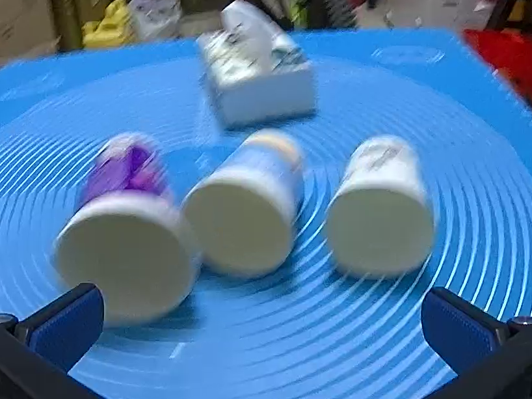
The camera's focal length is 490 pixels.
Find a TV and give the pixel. No TV in view, so I can't say.
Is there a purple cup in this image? Yes.
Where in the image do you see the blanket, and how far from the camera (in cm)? I'd need a view that shows the blanket, and this one doesn't.
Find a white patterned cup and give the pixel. (382,214)
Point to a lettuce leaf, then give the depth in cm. No lettuce leaf in view, so I can't say.
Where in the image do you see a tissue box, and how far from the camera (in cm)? (258,77), 42.5 centimetres
